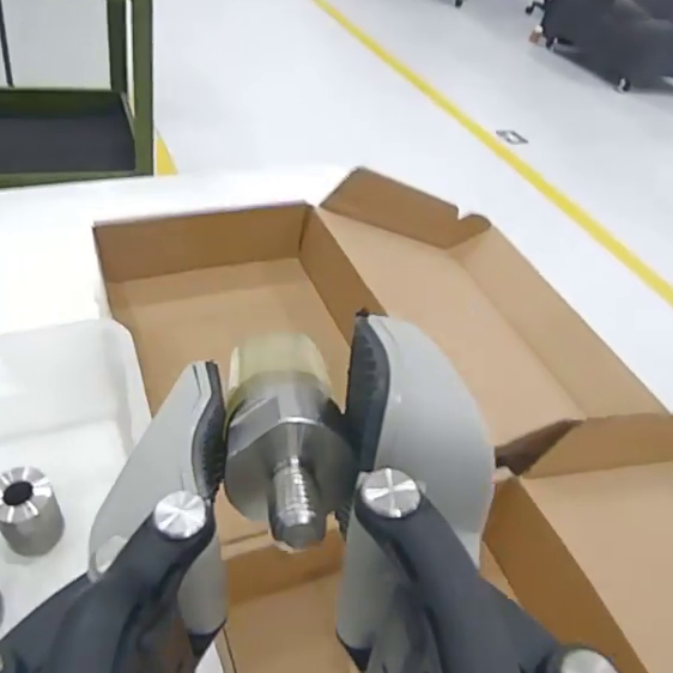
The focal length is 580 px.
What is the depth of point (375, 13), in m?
3.249
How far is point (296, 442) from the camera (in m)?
0.111
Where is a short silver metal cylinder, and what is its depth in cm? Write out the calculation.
Location: (19, 499)
Endpoints: (5, 470), (46, 553)
Span in the image = √((46 - 5)² + (553 - 470)²) = 93 px
Actual span ≈ 6.1 cm
Depth = focal length · actual span / span in the image = 580 · 6.1 / 93 = 38.0 cm
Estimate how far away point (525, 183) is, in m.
2.116
